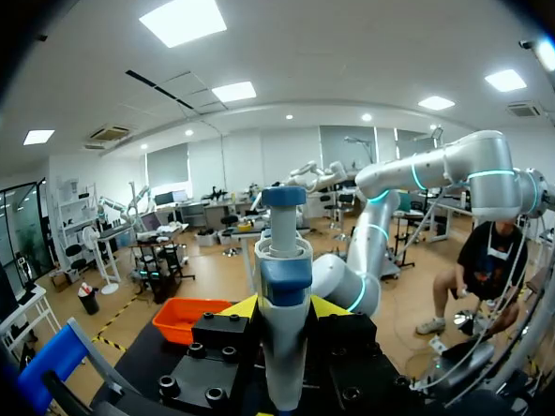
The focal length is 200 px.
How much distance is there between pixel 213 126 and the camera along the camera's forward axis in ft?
13.310

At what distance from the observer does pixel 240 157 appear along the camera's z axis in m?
5.000

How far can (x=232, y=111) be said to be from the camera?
3366 millimetres

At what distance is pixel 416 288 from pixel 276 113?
3.854m

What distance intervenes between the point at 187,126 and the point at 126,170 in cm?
261.8

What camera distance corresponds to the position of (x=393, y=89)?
2420mm

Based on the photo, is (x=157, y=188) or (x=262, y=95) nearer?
(x=262, y=95)

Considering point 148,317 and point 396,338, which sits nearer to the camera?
point 396,338

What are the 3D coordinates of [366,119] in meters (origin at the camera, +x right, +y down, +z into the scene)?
(2.109, -2.182, 4.146)

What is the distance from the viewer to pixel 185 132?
4.017 metres

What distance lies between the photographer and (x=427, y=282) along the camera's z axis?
168.6 centimetres

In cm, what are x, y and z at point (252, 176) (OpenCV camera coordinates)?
(-63.8, -81.1, 507.1)

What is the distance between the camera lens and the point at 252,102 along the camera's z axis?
10.621 ft

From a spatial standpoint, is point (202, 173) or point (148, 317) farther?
point (202, 173)

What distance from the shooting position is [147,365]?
341mm

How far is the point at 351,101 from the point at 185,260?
4078 millimetres

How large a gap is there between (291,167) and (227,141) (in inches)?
70.94

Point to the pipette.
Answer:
(283, 297)
